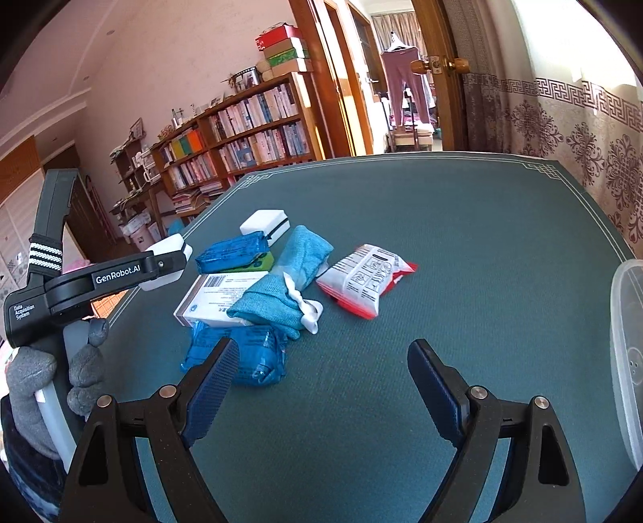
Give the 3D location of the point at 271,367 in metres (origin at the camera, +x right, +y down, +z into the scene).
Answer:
(-0.036, 0.068, 0.166)

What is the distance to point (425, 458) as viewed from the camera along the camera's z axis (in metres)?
0.103

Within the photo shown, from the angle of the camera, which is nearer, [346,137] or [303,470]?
[303,470]

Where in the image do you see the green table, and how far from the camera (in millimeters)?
(462, 249), 218 millimeters

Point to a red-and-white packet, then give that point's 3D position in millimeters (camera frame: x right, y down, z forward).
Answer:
(366, 277), at (35, 4, 191)

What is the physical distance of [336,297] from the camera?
20.4 cm

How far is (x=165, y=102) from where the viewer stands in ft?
5.038

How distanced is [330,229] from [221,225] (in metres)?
0.222

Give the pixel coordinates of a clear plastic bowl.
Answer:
[627,342]

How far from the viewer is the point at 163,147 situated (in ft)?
5.686

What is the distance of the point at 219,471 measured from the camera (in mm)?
120

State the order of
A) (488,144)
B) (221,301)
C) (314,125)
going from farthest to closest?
(314,125)
(488,144)
(221,301)

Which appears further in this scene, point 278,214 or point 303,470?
point 278,214

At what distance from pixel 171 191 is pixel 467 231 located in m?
2.480

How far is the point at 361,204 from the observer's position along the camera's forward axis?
1.092 ft

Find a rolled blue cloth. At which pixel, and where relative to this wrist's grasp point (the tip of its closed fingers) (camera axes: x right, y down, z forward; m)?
(289, 277), offset (-0.026, -0.032, 0.067)

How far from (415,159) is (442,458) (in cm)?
46.3

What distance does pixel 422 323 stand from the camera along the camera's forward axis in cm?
17.4

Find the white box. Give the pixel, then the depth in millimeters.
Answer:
(217,293), 234 millimeters

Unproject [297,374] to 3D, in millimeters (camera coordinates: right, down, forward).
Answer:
(-18, 75, 171)

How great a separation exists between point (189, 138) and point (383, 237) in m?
2.034

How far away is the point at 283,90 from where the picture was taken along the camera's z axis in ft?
3.714
